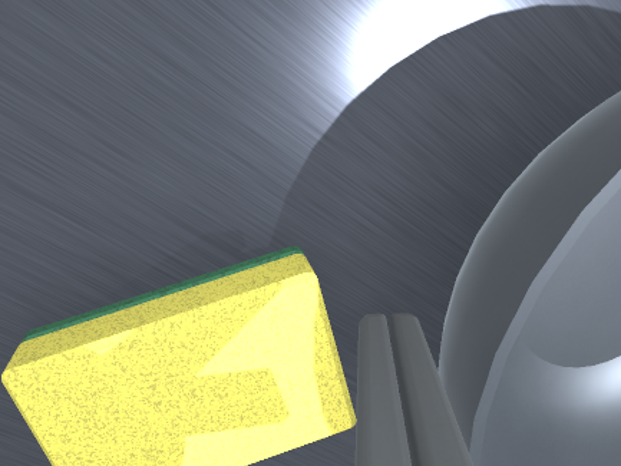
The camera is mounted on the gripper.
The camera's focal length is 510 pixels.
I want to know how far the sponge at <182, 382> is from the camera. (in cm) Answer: The camera is 14.9 centimeters from the sponge at <182, 382>.
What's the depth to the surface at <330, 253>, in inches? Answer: Roughly 6.8 inches from the viewpoint.
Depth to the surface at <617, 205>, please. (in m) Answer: Roughly 0.187 meters.
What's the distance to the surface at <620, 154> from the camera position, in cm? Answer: The depth is 10.0 centimeters.
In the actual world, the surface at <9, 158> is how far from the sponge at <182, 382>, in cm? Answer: About 8.0 centimeters, straight-line.
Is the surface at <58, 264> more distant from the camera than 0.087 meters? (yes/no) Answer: yes
